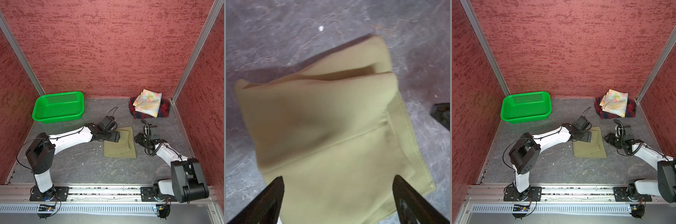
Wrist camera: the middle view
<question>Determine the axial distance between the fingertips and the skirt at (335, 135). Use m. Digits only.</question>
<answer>0.065</answer>
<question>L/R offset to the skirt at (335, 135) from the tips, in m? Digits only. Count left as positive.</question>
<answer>0.002</answer>
